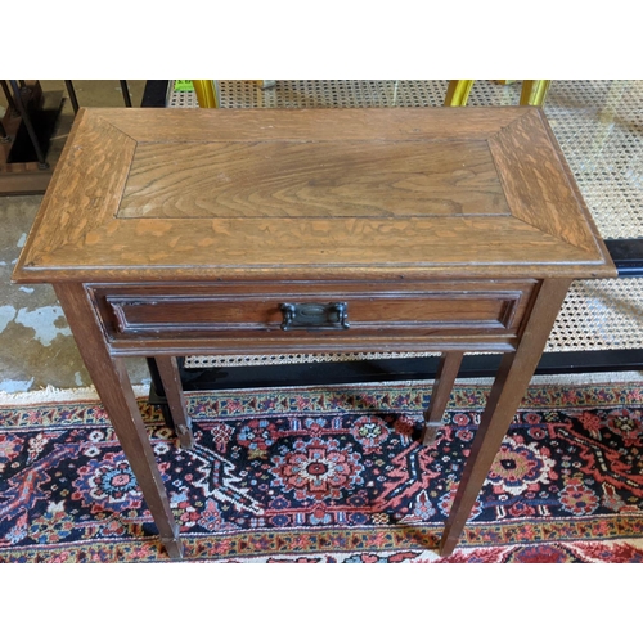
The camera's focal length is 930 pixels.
The drawer front vs the dark metal handle plate: which is larger in real life? Format: JSON
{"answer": "drawer front"}
Looking at the picture, what's the actual width of the wooden furniture leg located at (x=121, y=409) in mm? A rough figure will do. Format: JSON
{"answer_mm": 38}
For my lab report, what is the width of the oak side table in mm? A rough figure will do. Format: JSON
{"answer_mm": 747}
Please determine how far apart the dark metal handle plate located at (x=315, y=315) and the drawer front located at (x=313, y=311) are. I need it in mm. A rough figure will do. Format: JSON
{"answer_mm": 8}
How distant is the oak side table located at (x=313, y=251) from the wooden furniture leg located at (x=121, y=409) in mm? A rough figure will do. Format: JSON
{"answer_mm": 387}
Range to the wooden furniture leg located at (x=121, y=409) in mm? A rough figure will do. Format: JSON
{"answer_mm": 1296}
